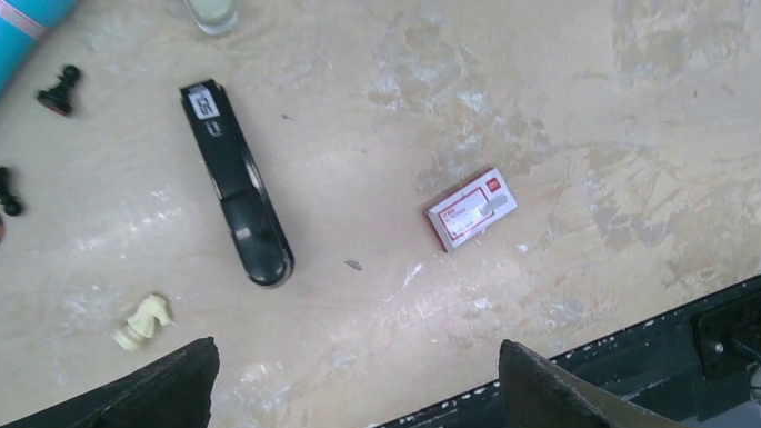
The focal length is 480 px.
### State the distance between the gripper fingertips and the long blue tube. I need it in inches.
12 in

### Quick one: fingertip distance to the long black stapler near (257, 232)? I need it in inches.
7 in

